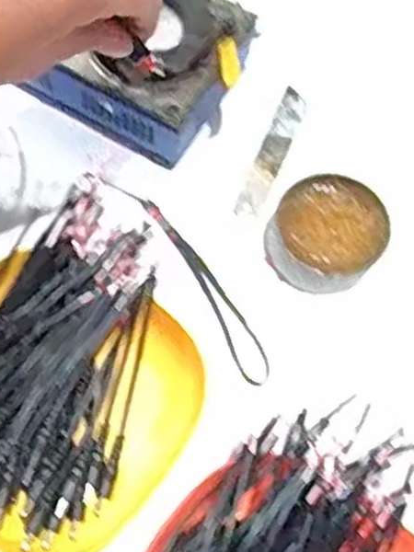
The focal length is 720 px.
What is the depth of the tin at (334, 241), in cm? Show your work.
Edges: (263, 233), (390, 233)
True size ~ 7.1 cm
Apparent size = 390 - 263 = 127 px
Depth = focal length * true size / apparent size = 720 * 7.1 / 127 = 40.3 cm
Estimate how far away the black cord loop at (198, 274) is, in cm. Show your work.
Edges: (115, 184), (261, 386)
True size ~ 13.9 cm
Apparent size = sqrt((261 - 115)**2 + (386 - 184)**2) = 249 px
Depth = focal length * true size / apparent size = 720 * 13.9 / 249 = 40.2 cm
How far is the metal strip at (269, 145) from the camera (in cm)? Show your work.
Edges: (299, 93), (244, 215)
True size ~ 8.1 cm
Apparent size = sqrt((299 - 244)**2 + (215 - 93)**2) = 134 px
Depth = focal length * true size / apparent size = 720 * 8.1 / 134 = 43.5 cm
